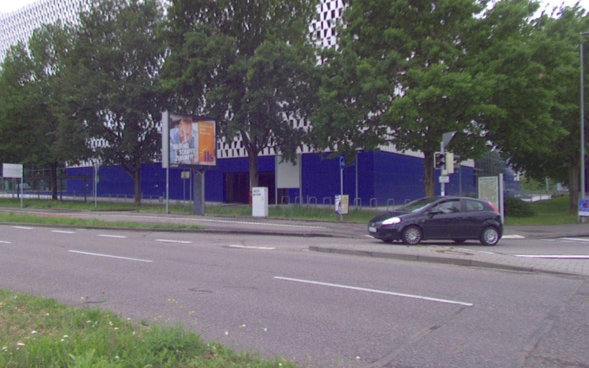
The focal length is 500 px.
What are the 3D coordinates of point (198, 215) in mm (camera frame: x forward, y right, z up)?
(26965, -5255, -1653)

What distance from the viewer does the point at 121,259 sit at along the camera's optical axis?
10.3 m

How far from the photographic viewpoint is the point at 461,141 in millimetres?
26004

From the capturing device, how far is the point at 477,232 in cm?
1555

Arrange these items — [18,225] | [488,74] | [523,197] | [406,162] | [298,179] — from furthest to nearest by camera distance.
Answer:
[406,162]
[298,179]
[523,197]
[488,74]
[18,225]

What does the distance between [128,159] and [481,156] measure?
26476 millimetres

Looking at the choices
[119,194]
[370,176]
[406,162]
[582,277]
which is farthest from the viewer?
[119,194]

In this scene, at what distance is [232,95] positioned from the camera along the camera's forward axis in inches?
1365

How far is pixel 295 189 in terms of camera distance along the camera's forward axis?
3854cm

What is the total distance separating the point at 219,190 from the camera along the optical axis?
167 feet

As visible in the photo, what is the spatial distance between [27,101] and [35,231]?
2703 cm

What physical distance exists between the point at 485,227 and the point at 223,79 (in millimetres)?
19160

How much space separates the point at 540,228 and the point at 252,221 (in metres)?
12.6

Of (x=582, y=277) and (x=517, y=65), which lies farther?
(x=517, y=65)

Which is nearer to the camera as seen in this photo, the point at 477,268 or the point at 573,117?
the point at 477,268

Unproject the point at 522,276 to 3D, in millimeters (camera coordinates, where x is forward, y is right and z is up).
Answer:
(8747, 3680, -1460)

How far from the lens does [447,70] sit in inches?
1053

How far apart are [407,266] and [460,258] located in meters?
1.20

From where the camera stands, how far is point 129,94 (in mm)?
34689

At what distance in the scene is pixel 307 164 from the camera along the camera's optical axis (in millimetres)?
45895

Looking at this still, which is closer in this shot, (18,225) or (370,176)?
(18,225)

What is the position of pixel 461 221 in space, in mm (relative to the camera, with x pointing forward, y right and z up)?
(15390, 4808, -1054)

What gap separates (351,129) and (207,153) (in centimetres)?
940
